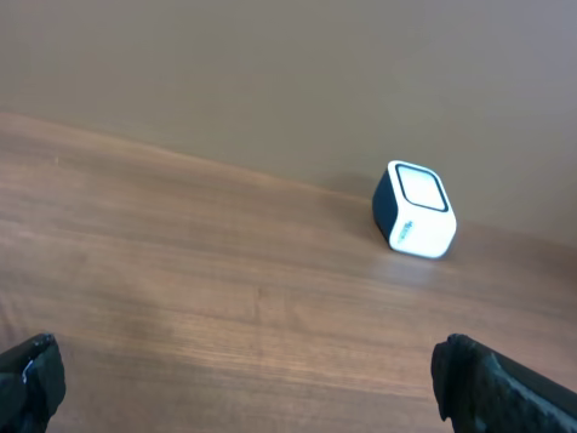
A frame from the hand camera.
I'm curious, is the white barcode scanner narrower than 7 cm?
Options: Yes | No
No
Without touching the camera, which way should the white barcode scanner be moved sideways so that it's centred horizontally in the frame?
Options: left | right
left
